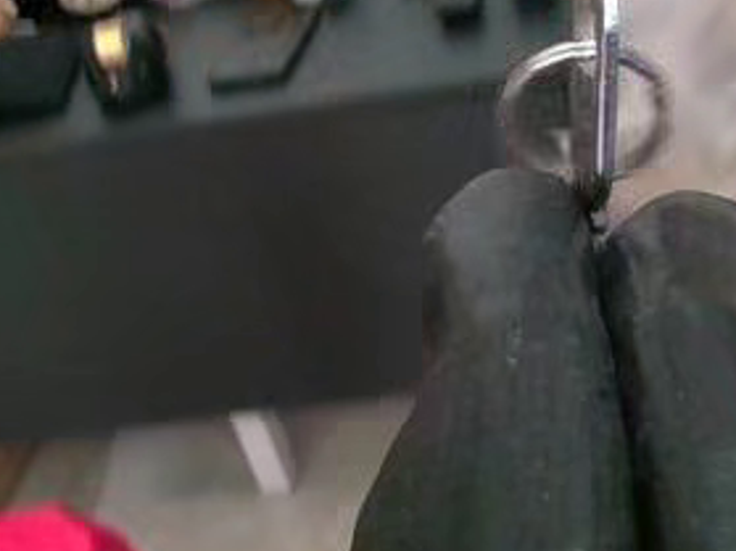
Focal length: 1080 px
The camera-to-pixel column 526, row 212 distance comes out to 9.3 centimetres.
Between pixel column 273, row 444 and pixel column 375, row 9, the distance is 52.9 centimetres.
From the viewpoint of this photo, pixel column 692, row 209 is 9.1 centimetres away.
